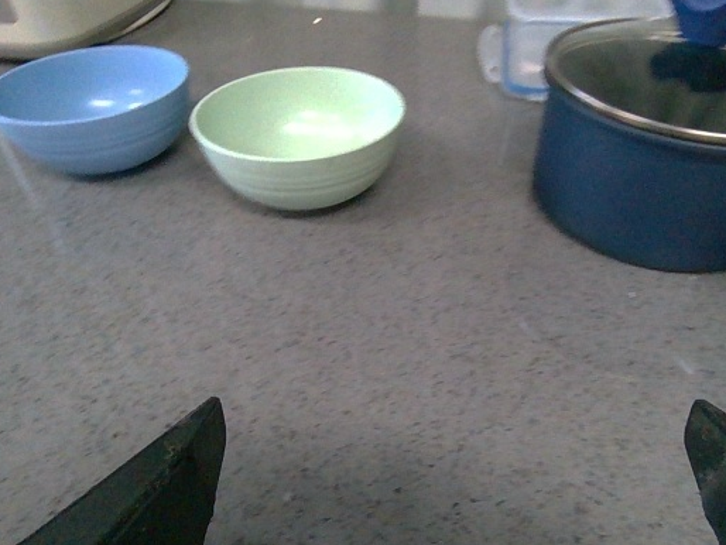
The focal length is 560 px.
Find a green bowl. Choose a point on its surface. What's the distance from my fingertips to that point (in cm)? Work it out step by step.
Where the fingertips would meet: at (441, 414), depth ≈ 10.0 cm
Green bowl: at (300, 134), depth ≈ 40.8 cm
Forward = object depth - fingertip depth = 40.8 - 10.0 = 30.8 cm
Right of the fingertips ≈ -7.9 cm
Down from the fingertips ≈ -13.4 cm
Straight-line distance = √(forward² + right² + down²) = √(30.8² + (-7.9)² + (-13.4)²) = 34.5 cm
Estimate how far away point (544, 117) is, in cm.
33.6
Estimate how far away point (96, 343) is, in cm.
27.9
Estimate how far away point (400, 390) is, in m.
0.257
